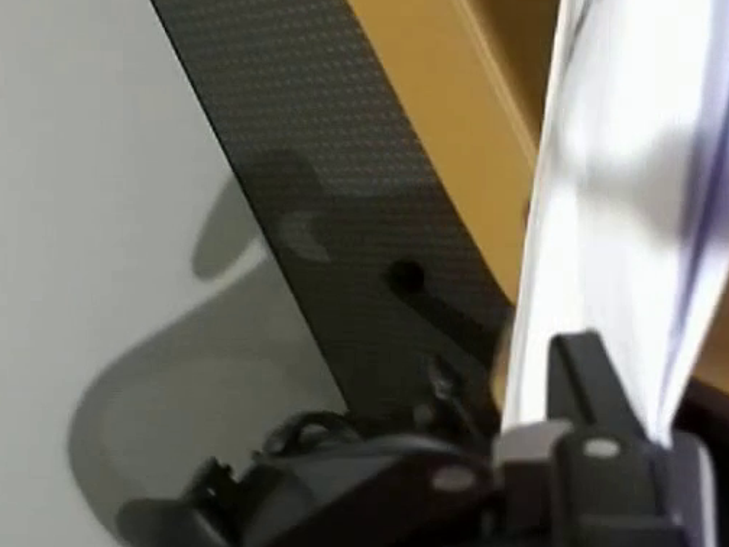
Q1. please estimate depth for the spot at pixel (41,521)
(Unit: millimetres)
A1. 1812mm

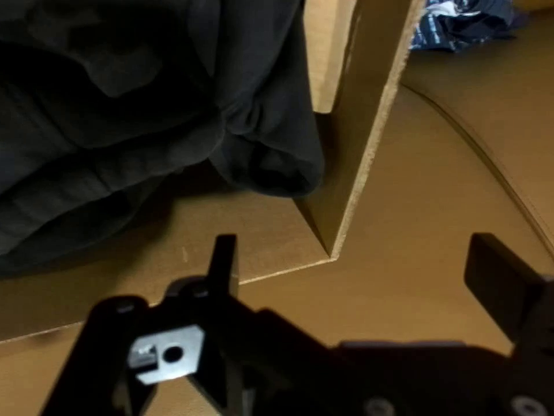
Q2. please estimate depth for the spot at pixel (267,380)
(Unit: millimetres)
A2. 94mm

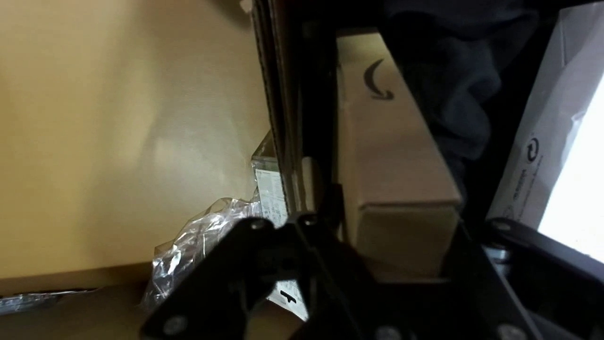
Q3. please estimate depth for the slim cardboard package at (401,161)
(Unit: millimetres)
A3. 110mm

